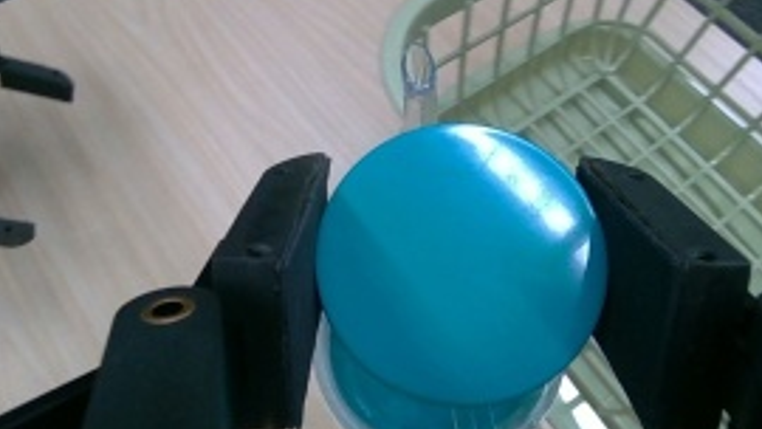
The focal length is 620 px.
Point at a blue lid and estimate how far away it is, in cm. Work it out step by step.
Position in the image: (458, 252)
Endpoints: (317, 263), (605, 263)
Apparent size = 605 - 317 = 288 px
Actual size ≈ 3.7 cm
Distance from the camera = focal length * actual size / apparent size = 620 * 3.7 / 288 = 8.0 cm
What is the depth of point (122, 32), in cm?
44.8
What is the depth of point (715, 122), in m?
0.380
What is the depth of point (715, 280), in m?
0.068
